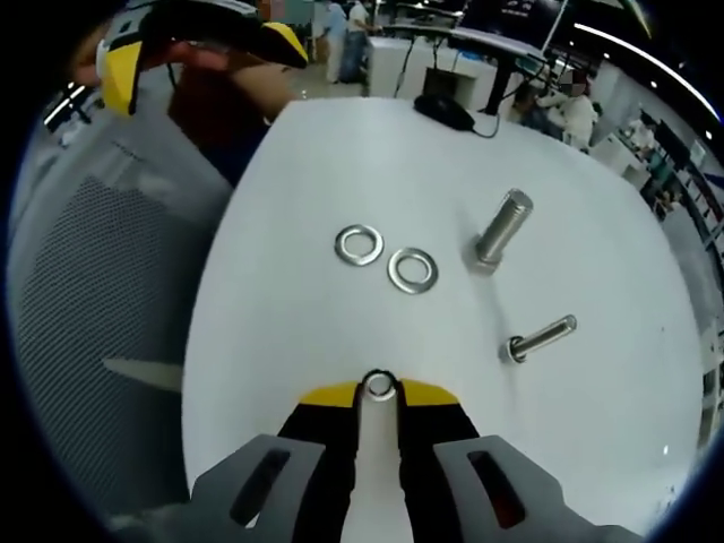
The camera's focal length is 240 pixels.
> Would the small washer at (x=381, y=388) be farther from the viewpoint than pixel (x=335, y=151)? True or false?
False.
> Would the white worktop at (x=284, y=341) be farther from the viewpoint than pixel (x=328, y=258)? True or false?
False.
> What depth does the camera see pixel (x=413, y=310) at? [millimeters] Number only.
154
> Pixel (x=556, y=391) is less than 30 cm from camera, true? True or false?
True.
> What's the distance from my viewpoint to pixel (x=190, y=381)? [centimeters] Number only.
11.6
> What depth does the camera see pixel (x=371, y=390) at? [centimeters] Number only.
12.5
